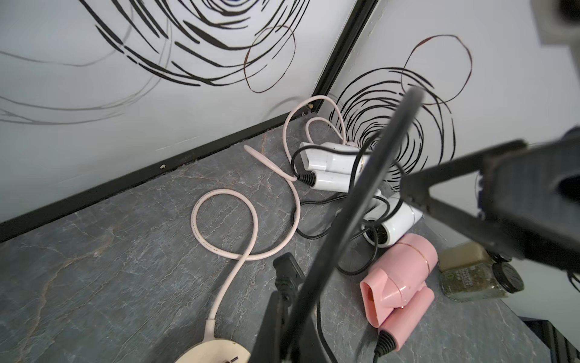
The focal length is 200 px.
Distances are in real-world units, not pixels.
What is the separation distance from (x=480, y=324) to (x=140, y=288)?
1.890 ft

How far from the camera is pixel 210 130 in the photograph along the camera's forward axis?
389mm

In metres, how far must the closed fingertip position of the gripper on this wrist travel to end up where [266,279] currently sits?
0.215

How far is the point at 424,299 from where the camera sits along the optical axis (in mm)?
332

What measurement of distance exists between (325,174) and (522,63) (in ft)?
1.172

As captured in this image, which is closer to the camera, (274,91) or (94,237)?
(94,237)

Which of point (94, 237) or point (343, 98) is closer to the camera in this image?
point (94, 237)

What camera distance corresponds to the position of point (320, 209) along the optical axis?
0.392 metres

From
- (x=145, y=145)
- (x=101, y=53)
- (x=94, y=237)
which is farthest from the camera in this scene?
(x=145, y=145)

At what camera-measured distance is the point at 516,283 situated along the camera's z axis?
31.7 cm

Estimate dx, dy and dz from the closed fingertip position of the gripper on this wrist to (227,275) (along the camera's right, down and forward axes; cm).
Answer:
(-8.2, 6.6, 18.1)

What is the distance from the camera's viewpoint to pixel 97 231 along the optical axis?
25.1 cm

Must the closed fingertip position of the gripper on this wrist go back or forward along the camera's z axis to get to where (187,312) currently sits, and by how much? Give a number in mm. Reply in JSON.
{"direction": "forward", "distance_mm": 145}

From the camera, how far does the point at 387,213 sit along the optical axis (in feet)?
1.171

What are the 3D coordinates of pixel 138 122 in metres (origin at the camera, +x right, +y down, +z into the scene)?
(-0.206, -0.079, 0.280)

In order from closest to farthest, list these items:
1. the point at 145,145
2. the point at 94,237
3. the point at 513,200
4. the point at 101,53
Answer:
the point at 513,200 → the point at 101,53 → the point at 94,237 → the point at 145,145

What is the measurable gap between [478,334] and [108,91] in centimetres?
67.5

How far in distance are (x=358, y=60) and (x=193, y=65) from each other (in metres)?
0.391

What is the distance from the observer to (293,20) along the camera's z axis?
347 millimetres

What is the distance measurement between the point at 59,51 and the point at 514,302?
34.65 inches

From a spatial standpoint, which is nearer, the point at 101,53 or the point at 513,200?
the point at 513,200

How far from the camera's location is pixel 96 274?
0.230 m

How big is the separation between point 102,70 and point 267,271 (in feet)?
0.979

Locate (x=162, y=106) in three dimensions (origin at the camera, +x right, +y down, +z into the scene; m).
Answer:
(-0.178, -0.102, 0.290)

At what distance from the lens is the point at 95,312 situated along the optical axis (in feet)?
0.702

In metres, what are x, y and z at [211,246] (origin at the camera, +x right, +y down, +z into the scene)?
(-0.106, 0.081, 0.280)

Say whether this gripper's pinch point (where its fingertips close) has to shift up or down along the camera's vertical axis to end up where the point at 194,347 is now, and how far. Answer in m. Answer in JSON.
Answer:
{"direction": "down", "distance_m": 0.105}
